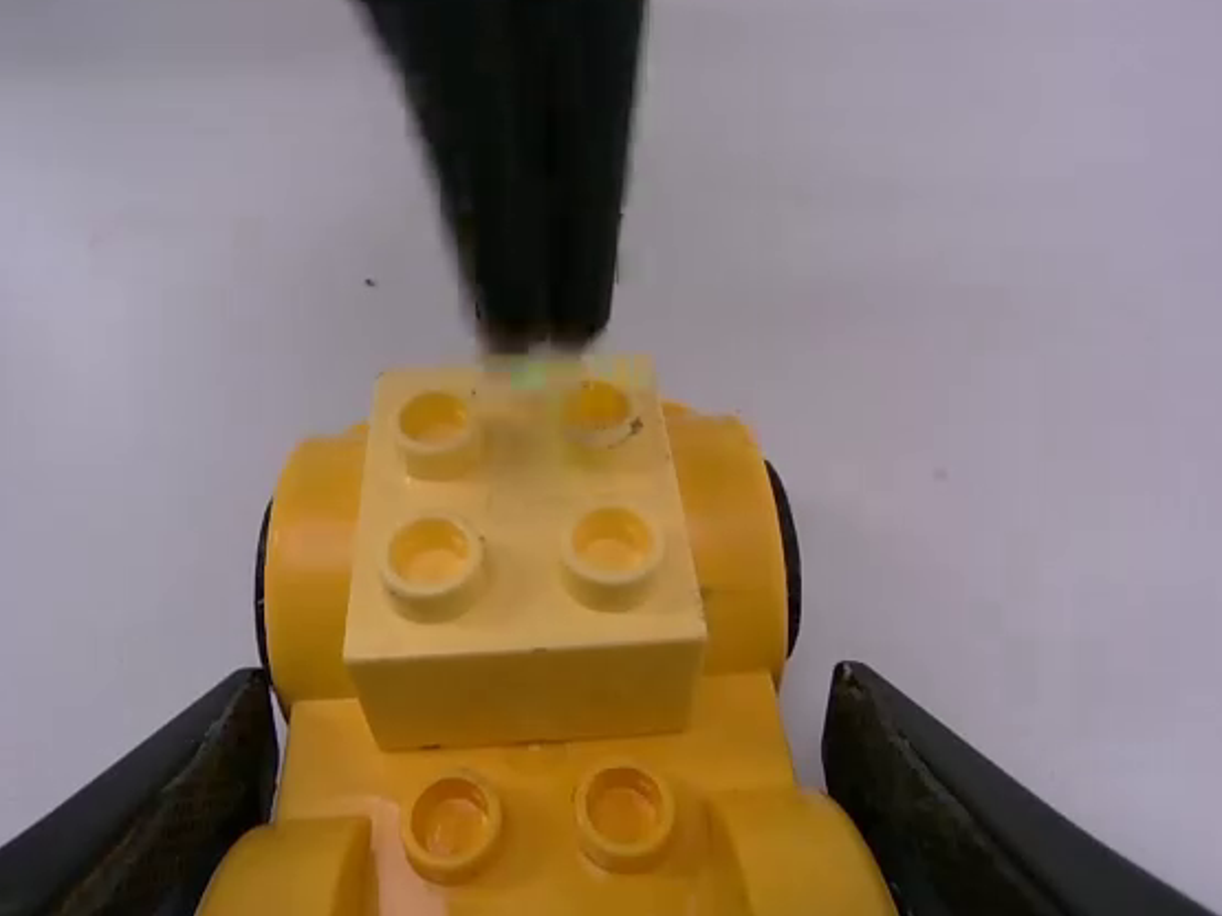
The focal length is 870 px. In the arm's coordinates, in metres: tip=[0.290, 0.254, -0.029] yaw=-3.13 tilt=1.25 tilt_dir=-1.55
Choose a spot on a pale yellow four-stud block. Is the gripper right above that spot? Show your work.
Pale yellow four-stud block: pixel (527, 694)
Going straight down, the gripper lands at: (555, 716)
Error right in the picture ≈ -0.003 m
Error up in the picture ≈ -0.007 m, after correcting for the viewing angle (in raw pixels, the point is above the landing spot)
Picture right, in the arm's axes = (cos(yaw), sin(yaw)) = (cos(-3.13), sin(-3.13)) = (-1.000, -0.012)
Picture up, in the arm's axes = (-sin(yaw), cos(yaw)) = (0.012, -1.000)
Move = error right · picture right + error up · picture up = -0.003 · (-1.000, -0.012) + (-0.007) · (0.012, -1.000) = (0.003, 0.007) m
Goal = tip + move = (0.290, 0.254) + (0.003, 0.007) = (0.293, 0.261) m
Distance to move = √(0.003² + 0.007²) = 0.008 m
Lined up (within 0.02 m)? 0.008 < 0.02, so yes
